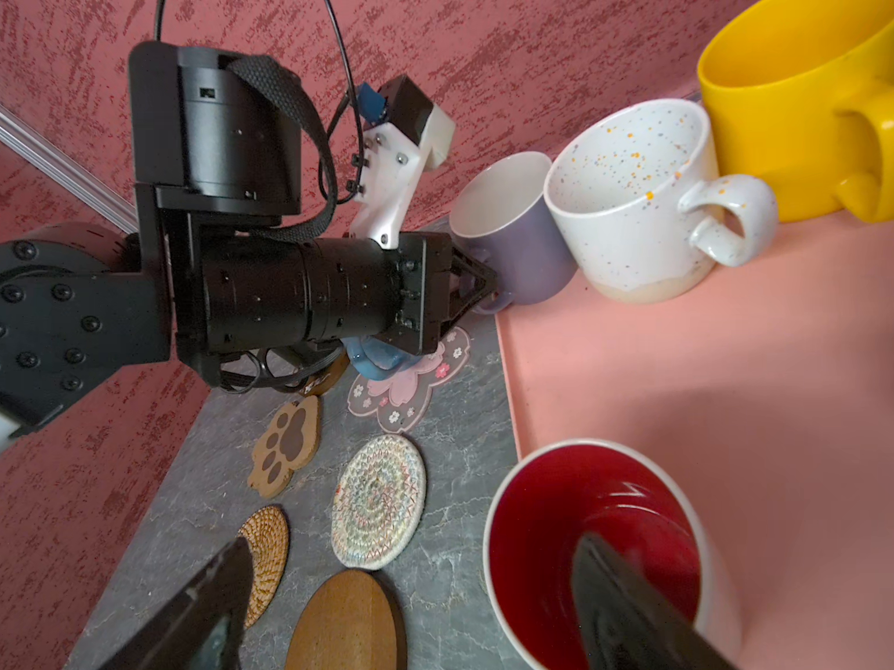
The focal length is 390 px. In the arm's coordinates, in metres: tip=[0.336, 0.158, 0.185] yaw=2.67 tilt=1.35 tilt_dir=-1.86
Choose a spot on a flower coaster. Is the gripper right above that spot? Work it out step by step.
Flower coaster: at (412, 373)
Spot straight below the gripper: (630, 668)
Error right in the picture ≈ -0.117 m
Error up in the picture ≈ 0.234 m
Picture right, in the arm's axes = (cos(yaw), sin(yaw)) = (cos(2.67), sin(2.67)) = (-0.891, 0.454)
Picture up, in the arm's axes = (-sin(yaw), cos(yaw)) = (-0.454, -0.891)
Move = error right * picture right + error up * picture up = -0.117 * (-0.891, 0.454) + 0.234 * (-0.454, -0.891) = (-0.002, -0.262) m
New position = tip + move = (0.336, 0.158) + (-0.002, -0.262) = (0.334, -0.104) m
Length of the move = sqrt((-0.002)^2 + (-0.262)^2) = 0.262 m
Lined up (within 0.02 m)? 0.262 >= 0.02, so no
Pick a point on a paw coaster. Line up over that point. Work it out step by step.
Paw coaster: at (285, 445)
Spot straight below the gripper: (630, 668)
Error right in the picture ≈ -0.303 m
Error up in the picture ≈ 0.226 m
Picture right, in the arm's axes = (cos(yaw), sin(yaw)) = (cos(2.67), sin(2.67)) = (-0.891, 0.454)
Picture up, in the arm's axes = (-sin(yaw), cos(yaw)) = (-0.454, -0.891)
Move = error right * picture right + error up * picture up = -0.303 * (-0.891, 0.454) + 0.226 * (-0.454, -0.891) = (0.167, -0.339) m
New position = tip + move = (0.336, 0.158) + (0.167, -0.339) = (0.503, -0.181) m
Length of the move = sqrt(0.167^2 + (-0.339)^2) = 0.378 m
Lined up before moving (within 0.02 m)? 0.378 >= 0.02, so no
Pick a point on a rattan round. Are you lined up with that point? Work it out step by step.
Rattan round: at (267, 560)
Spot straight below the gripper: (630, 668)
Error right in the picture ≈ -0.298 m
Error up in the picture ≈ 0.107 m
Picture right, in the arm's axes = (cos(yaw), sin(yaw)) = (cos(2.67), sin(2.67)) = (-0.891, 0.454)
Picture up, in the arm's axes = (-sin(yaw), cos(yaw)) = (-0.454, -0.891)
Move = error right * picture right + error up * picture up = -0.298 * (-0.891, 0.454) + 0.107 * (-0.454, -0.891) = (0.217, -0.231) m
New position = tip + move = (0.336, 0.158) + (0.217, -0.231) = (0.553, -0.073) m
Length of the move = sqrt(0.217^2 + (-0.231)^2) = 0.317 m
Lined up (within 0.02 m)? 0.317 >= 0.02, so no
